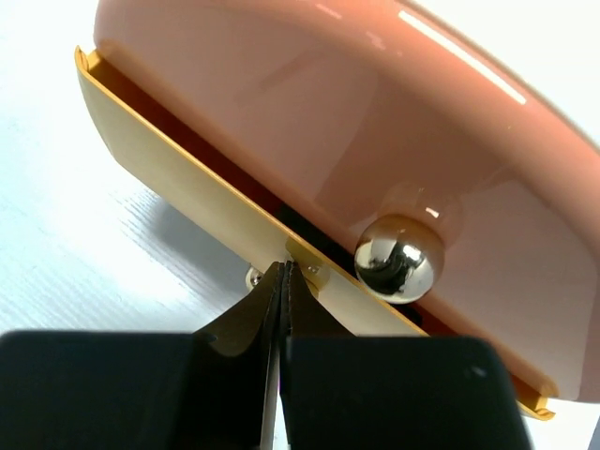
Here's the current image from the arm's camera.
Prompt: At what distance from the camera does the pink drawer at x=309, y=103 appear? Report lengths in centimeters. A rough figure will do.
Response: The pink drawer at x=309, y=103 sits about 9 centimeters away.

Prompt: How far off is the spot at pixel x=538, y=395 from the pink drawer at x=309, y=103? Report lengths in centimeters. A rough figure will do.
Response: Around 14 centimeters.

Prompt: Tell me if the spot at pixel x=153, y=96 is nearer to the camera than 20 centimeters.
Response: yes

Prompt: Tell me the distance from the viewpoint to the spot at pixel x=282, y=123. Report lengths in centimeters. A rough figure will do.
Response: It's roughly 10 centimeters from the lens.

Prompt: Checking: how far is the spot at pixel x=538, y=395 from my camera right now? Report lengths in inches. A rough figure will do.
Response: Estimated at 6 inches.

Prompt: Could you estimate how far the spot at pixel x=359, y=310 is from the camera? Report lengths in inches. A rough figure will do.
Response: The depth is 6 inches.

